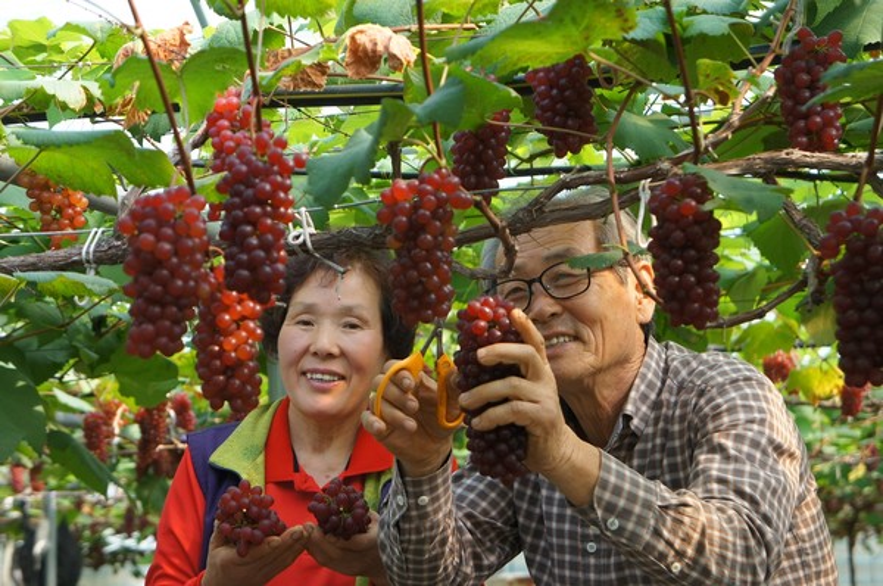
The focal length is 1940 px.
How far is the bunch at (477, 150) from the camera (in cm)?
230.0
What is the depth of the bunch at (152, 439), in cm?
450.0
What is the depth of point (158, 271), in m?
1.83
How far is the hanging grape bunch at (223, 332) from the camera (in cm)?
206.0
